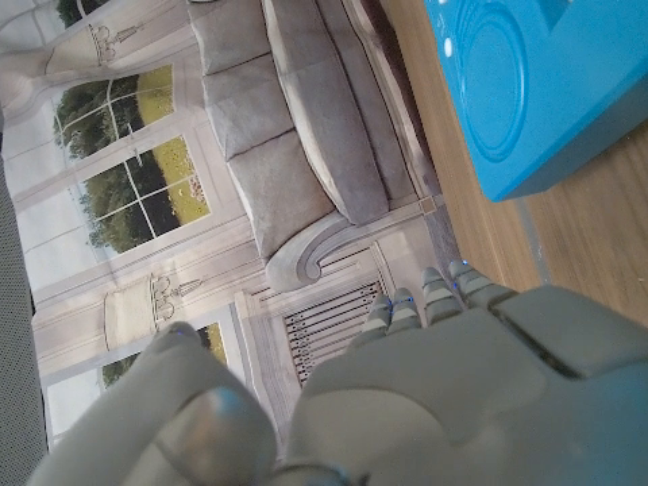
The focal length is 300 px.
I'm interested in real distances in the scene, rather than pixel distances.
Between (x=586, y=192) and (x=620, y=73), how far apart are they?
4.08 inches

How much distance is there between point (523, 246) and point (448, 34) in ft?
0.59

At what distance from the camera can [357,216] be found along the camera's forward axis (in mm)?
559

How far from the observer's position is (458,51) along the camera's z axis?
0.17m

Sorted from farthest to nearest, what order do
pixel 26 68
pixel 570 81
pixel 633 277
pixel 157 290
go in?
pixel 26 68 > pixel 157 290 > pixel 633 277 > pixel 570 81

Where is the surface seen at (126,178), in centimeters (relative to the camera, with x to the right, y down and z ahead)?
(-39.7, -11.9, 65.5)

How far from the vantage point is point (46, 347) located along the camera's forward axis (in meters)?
0.67

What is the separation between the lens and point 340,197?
1.865 feet

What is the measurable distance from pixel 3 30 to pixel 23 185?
15.58 inches

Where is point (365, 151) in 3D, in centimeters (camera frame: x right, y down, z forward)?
(8.1, -15.8, 56.8)

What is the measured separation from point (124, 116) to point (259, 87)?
287mm

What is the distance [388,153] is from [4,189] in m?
0.83

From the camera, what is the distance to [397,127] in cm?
56.4

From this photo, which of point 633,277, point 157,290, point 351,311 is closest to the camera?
point 633,277

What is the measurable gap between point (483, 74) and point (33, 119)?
3.127ft

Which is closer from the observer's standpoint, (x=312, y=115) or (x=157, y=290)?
(x=312, y=115)

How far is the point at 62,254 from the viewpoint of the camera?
68.0 cm

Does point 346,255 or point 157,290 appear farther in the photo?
point 157,290

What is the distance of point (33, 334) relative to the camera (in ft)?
2.25

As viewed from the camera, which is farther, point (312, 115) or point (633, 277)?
point (312, 115)

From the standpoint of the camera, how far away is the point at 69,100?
706 mm

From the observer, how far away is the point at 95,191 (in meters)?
0.67

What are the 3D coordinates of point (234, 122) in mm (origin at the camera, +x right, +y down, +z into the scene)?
(-170, -215, 609)
